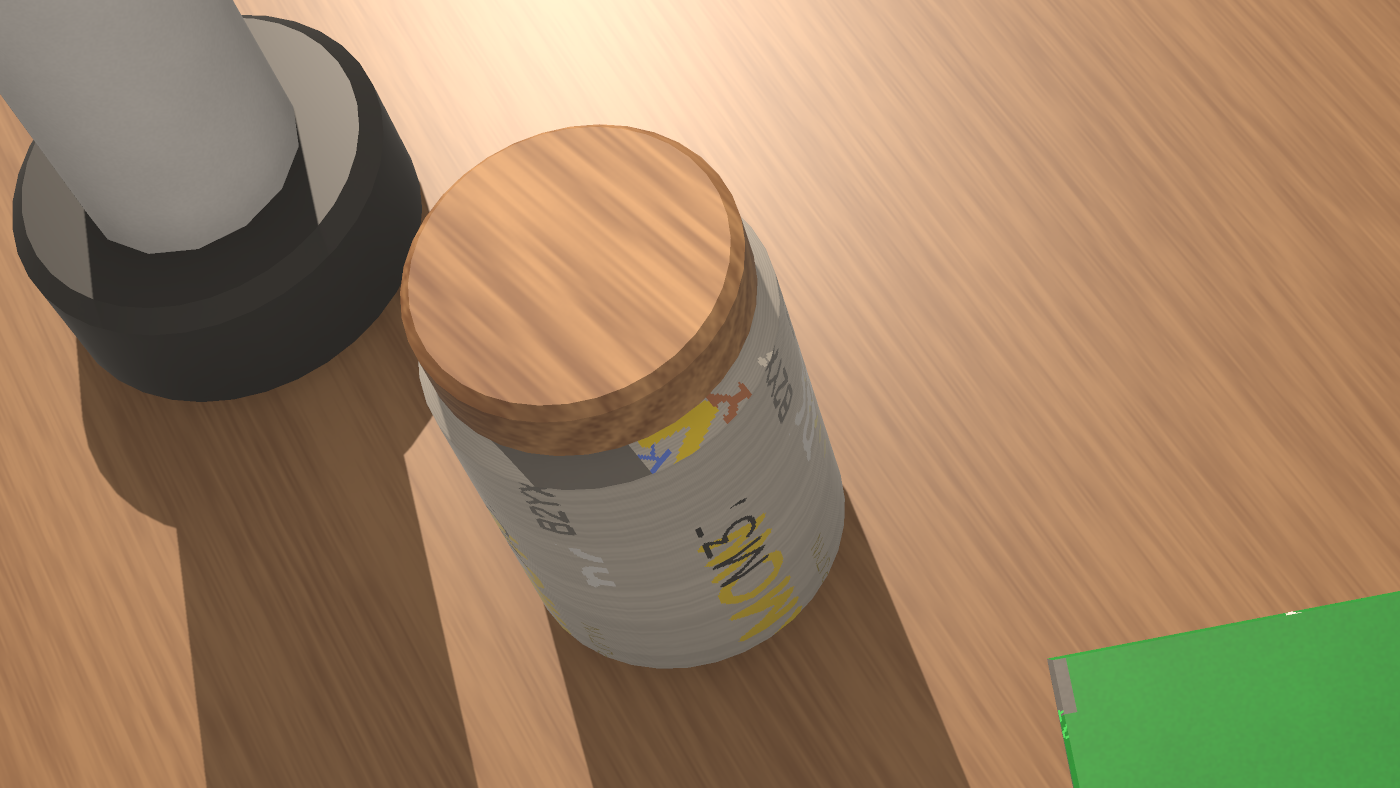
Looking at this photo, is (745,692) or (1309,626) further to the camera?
(745,692)

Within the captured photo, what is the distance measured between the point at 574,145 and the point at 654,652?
0.331ft

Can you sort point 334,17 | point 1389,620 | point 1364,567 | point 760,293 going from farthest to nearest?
point 334,17
point 1364,567
point 760,293
point 1389,620

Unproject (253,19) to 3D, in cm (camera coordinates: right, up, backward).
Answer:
(-9.7, 8.1, -53.0)

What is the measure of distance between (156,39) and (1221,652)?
22.7cm

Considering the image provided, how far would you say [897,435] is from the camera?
0.485 metres

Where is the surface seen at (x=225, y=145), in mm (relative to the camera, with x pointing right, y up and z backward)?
(-94, 49, -484)

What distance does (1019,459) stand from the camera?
477 millimetres

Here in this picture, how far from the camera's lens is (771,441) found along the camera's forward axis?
0.419 metres

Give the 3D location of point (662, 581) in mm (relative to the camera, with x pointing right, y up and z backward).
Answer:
(-7, -33, -431)

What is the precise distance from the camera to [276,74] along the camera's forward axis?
0.520 metres

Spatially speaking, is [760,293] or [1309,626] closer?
[1309,626]

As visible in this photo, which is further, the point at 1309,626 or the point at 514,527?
the point at 514,527

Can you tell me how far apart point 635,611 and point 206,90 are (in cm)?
13.3

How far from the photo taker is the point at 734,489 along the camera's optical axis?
0.417 meters

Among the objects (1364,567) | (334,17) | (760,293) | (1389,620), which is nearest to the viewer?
(1389,620)

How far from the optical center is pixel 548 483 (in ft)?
1.323

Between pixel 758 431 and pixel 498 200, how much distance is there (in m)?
0.059

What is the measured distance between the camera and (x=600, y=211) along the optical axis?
0.405 metres

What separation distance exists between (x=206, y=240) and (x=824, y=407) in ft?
0.428

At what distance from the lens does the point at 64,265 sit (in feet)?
1.658

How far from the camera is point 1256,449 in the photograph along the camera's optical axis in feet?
1.533

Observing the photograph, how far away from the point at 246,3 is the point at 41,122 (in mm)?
122
